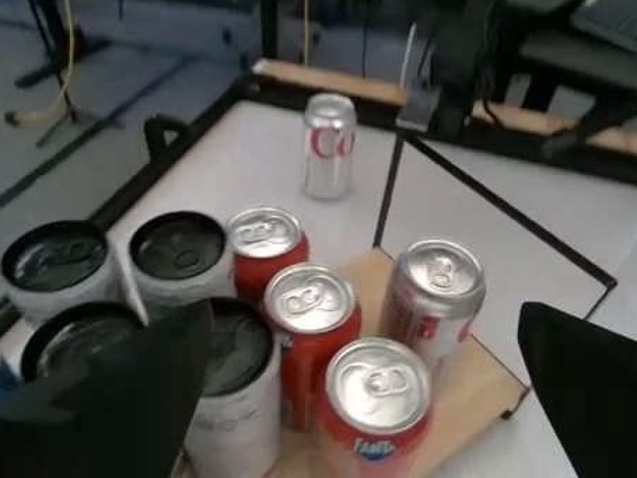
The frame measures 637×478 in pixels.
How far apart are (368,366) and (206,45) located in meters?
3.19

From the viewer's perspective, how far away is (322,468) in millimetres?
269

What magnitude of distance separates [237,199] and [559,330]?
53.1cm

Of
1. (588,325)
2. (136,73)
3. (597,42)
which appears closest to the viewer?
(588,325)

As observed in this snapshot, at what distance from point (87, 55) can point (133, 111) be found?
81.5 cm

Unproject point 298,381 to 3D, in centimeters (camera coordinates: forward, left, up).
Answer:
(27.8, 1.2, -8.8)

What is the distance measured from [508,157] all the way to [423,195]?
7.18 inches

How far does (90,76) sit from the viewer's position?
8.683ft

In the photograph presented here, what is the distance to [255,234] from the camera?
31.1 cm

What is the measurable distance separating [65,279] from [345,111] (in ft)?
1.25

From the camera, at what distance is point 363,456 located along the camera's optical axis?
22.6 cm

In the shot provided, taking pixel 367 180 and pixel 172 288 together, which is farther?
pixel 367 180

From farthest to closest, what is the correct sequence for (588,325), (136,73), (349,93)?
1. (136,73)
2. (349,93)
3. (588,325)

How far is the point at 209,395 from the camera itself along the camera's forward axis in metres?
0.19

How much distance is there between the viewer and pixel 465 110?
69.3cm

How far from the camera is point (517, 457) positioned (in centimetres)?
36.9

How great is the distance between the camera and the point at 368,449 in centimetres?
22.3

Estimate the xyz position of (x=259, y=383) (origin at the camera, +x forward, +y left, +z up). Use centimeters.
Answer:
(20.1, 2.6, -6.4)

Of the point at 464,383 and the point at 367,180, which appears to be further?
the point at 367,180

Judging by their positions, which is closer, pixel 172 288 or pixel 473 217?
pixel 172 288

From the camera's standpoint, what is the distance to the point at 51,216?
1.81m

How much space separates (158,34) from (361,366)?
3.43 metres

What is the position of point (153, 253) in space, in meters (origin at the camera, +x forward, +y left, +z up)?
(0.251, 0.091, -0.008)
